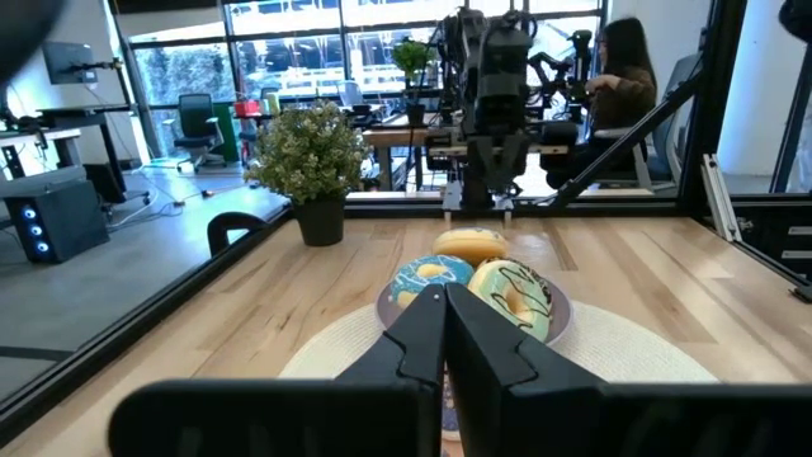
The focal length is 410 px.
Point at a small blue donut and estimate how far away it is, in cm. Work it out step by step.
Pixel: (435, 268)
Endpoints: (393, 290), (466, 262)
Apparent span = sqrt((466 - 393)**2 + (290 - 262)**2) = 78 px
Actual span ~ 7.9 cm
Depth = focal length * actual span / apparent span = 410 * 7.9 / 78 = 41.5 cm
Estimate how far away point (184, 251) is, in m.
2.84
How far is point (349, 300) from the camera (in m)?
0.49
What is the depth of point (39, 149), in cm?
312.7
